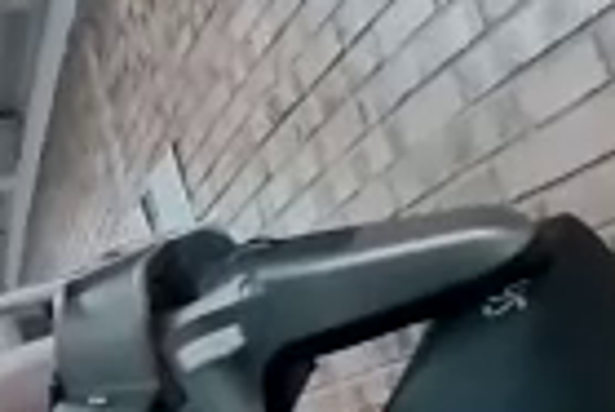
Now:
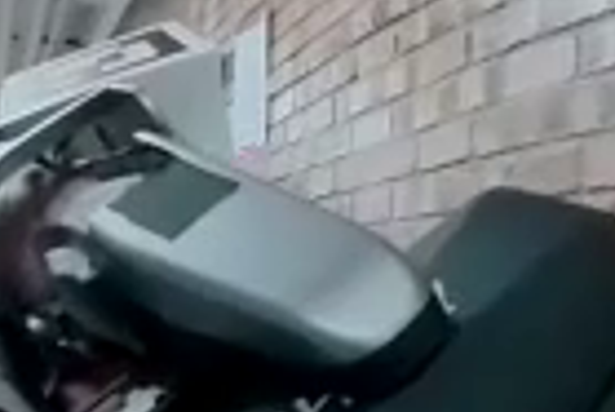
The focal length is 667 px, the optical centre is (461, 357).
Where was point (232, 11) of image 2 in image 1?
[137, 153]
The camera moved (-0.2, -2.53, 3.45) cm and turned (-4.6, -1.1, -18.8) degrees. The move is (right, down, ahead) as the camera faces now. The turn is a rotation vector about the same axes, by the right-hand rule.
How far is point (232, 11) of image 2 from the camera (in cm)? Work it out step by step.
In image 1: (137, 153)
Lens distortion: too large to triangulate
Depth ≈ 152.2 cm
